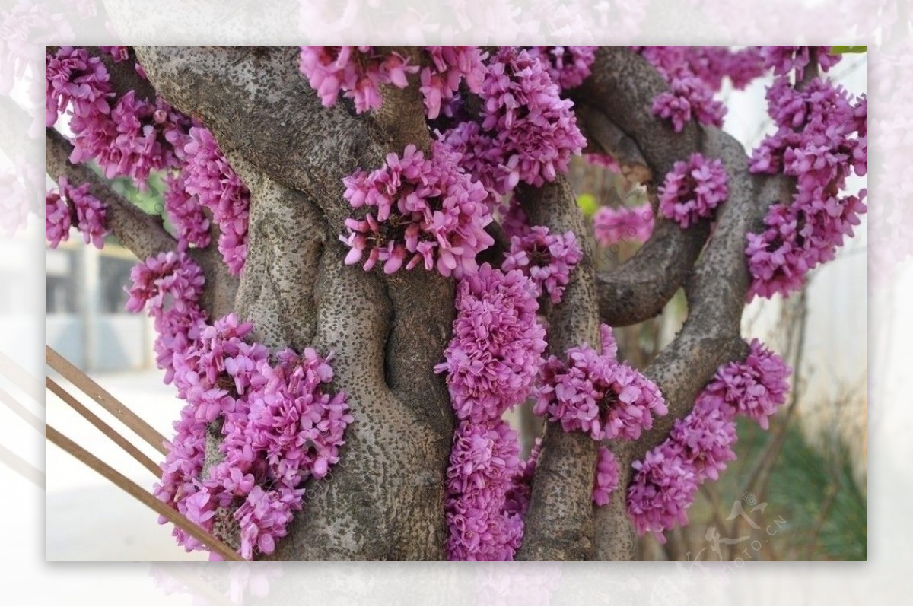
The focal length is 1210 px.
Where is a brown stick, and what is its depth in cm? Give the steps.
Location: (142, 494)
Edges: (46, 429), (243, 558)
Size in the image = sqrt((243 - 46)^2 + (558 - 429)^2) = 235 px
Real size: about 10.5 cm
Depth = focal length * real size / size in the image = 1210 * 10.5 / 235 = 54.1 cm
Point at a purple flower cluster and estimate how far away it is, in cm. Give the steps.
Location: (245, 411)
Edges: (170, 252), (283, 534)
Size in the image = sqrt((283 - 170)^2 + (534 - 252)^2) = 304 px
Real size: about 14.4 cm
Depth = focal length * real size / size in the image = 1210 * 14.4 / 304 = 57.3 cm
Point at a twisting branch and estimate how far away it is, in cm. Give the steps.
Location: (561, 447)
Edges: (561, 560), (566, 182)
Size in the image = sqrt((566 - 561)^2 + (560 - 182)^2) = 378 px
Real size: about 19.9 cm
Depth = focal length * real size / size in the image = 1210 * 19.9 / 378 = 63.7 cm
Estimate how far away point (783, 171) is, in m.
0.717
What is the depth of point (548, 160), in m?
0.636
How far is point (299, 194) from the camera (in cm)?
57.5
